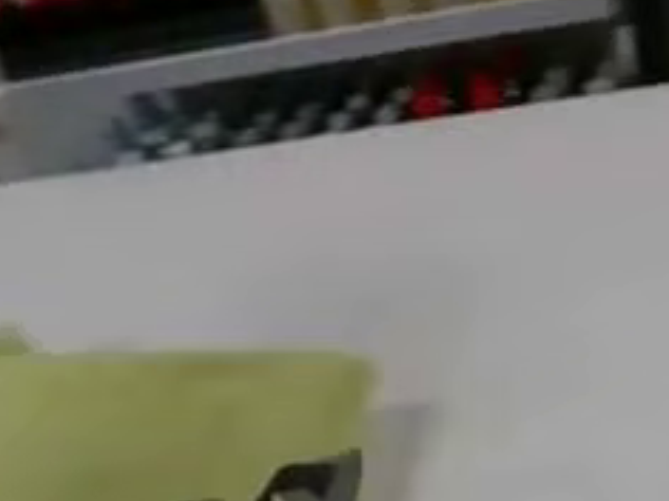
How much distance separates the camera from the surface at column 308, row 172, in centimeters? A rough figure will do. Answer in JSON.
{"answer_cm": 63}
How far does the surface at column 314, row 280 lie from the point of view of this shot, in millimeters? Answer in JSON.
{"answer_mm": 502}
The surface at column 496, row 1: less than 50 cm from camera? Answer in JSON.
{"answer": false}
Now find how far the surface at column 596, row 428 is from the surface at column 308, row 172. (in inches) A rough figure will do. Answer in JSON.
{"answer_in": 13}
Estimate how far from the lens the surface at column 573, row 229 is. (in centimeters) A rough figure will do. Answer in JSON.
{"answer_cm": 46}
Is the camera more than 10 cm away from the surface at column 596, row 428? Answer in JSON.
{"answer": true}
